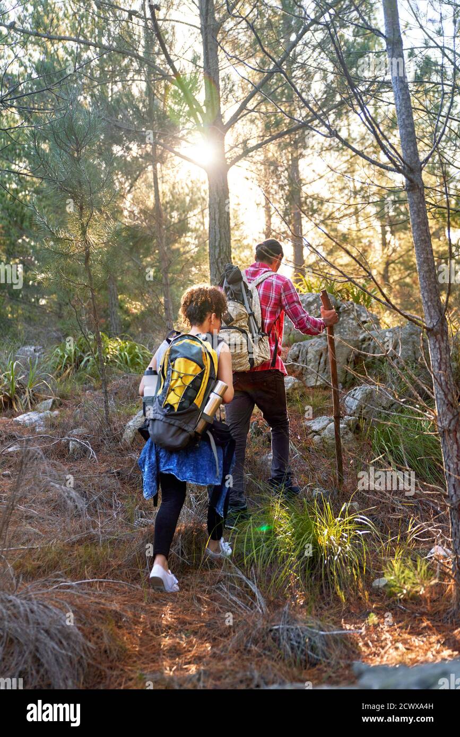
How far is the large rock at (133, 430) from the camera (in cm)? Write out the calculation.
Edges: (141, 410), (123, 444)
True span ≈ 36.6 cm
Span in pixels = √((141 - 123)² + (444 - 410)²) = 38 px
Focal length ≈ 600 px
Depth = focal length · true span / span in pixels = 600 · 36.6 / 38 = 577.9 cm
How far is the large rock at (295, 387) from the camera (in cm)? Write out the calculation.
Edges: (292, 376), (292, 398)
True span ≈ 23.6 cm
Span in pixels = 398 - 376 = 22 px
Depth = focal length · true span / span in pixels = 600 · 23.6 / 22 = 643.6 cm
